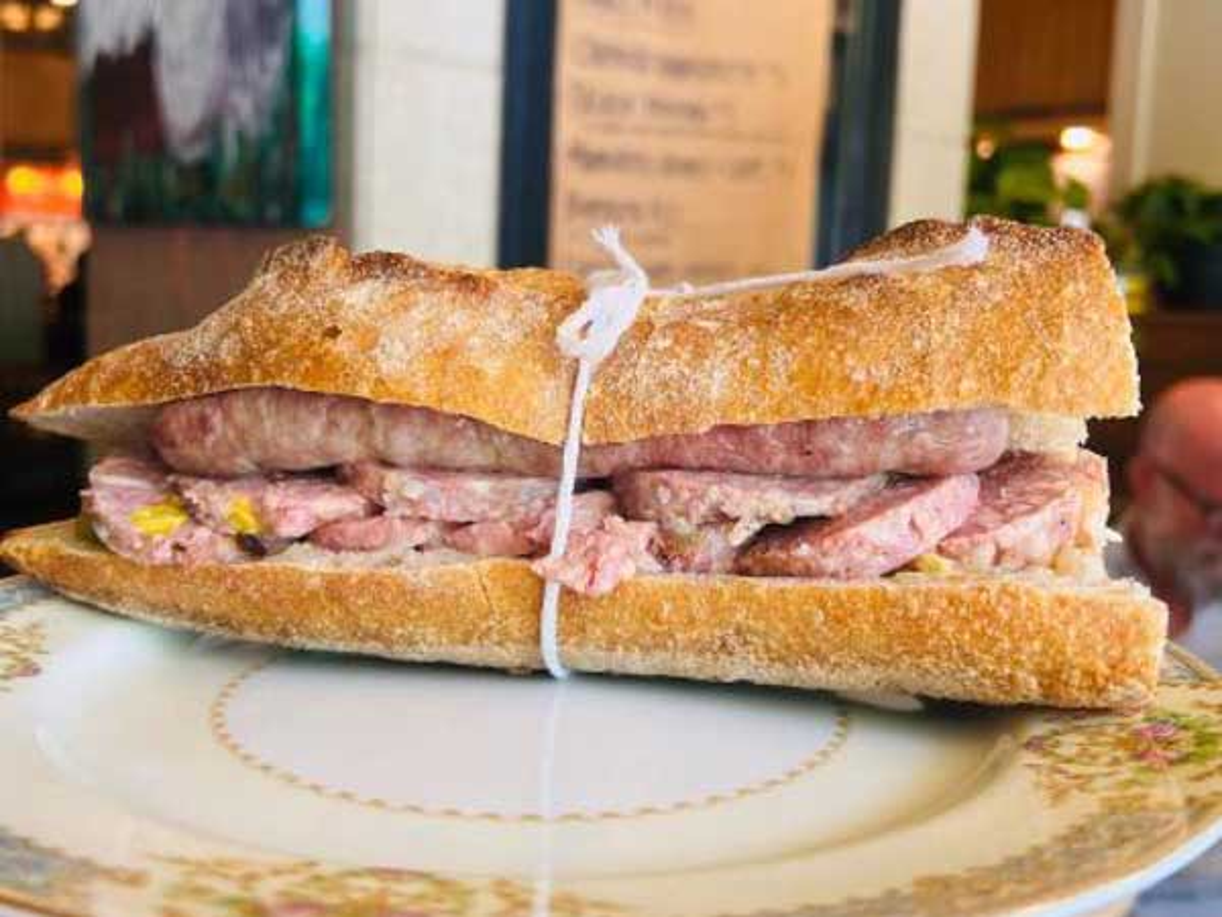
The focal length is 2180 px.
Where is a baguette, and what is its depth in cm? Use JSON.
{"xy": [664, 357], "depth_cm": 38.5}
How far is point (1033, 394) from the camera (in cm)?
37.1
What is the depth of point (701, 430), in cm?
38.1
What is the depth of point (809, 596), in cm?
37.7
